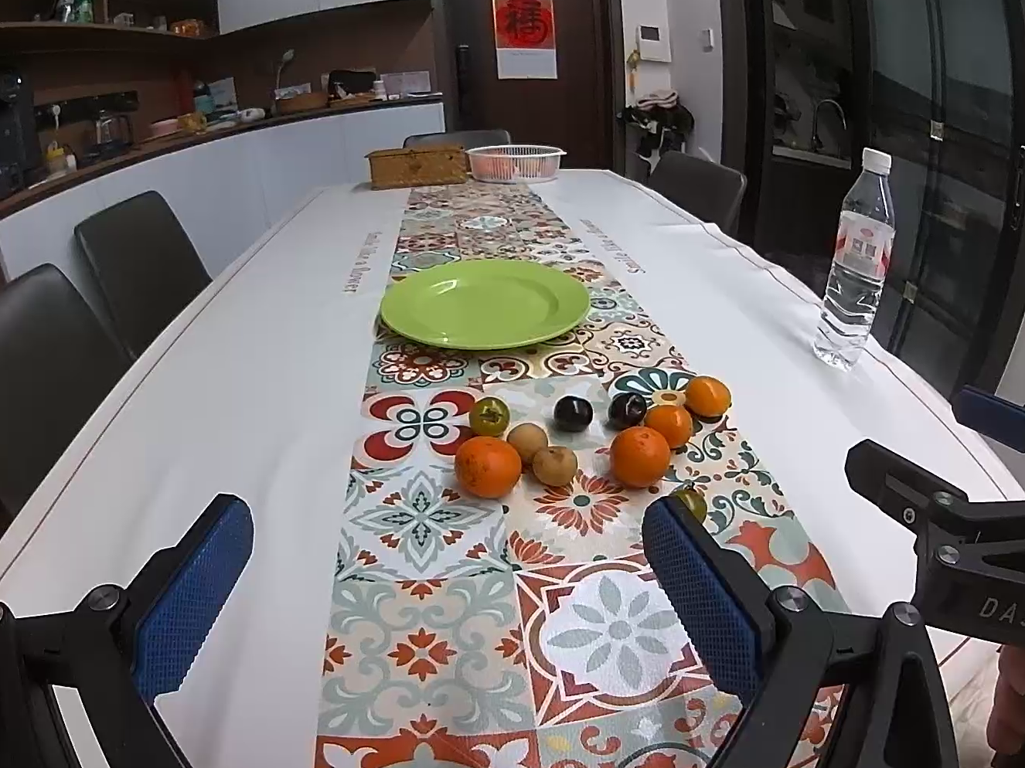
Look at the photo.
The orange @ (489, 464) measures 3.9 cm across.
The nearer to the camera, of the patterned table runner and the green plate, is the patterned table runner.
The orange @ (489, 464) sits 27.1 cm from the camera.
